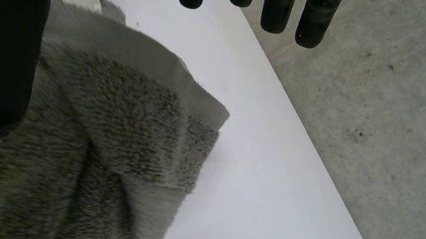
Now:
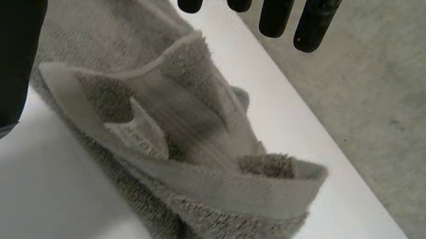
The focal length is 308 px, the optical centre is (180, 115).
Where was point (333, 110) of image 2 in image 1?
[374, 214]
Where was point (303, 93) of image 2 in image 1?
[340, 184]
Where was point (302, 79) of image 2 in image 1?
[341, 167]
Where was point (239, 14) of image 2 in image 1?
[280, 80]
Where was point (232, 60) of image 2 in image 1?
[257, 126]
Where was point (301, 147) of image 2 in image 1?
out of view
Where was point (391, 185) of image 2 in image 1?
out of view
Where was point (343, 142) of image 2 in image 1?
out of view
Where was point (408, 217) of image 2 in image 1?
out of view
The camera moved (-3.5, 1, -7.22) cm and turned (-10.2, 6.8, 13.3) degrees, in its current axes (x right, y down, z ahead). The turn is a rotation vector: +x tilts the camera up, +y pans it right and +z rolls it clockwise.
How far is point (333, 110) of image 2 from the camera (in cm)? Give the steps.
In image 1: (374, 214)
Lens distortion: small
With the camera's turn undone = (374, 214) rotated by (10.2, -6.8, -13.3) degrees = (332, 114)
Disparity in y = 114 - 110 = 4 px, too small to triangulate
Depth ≈ 61.3 cm
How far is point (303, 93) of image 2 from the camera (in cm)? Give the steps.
In image 1: (340, 184)
Lens distortion: small
With the camera's turn undone = (340, 184) rotated by (10.2, -6.8, -13.3) degrees = (299, 95)
Disparity in x = 299 - 303 = -4 px, too small to triangulate
Depth ≈ 63.6 cm
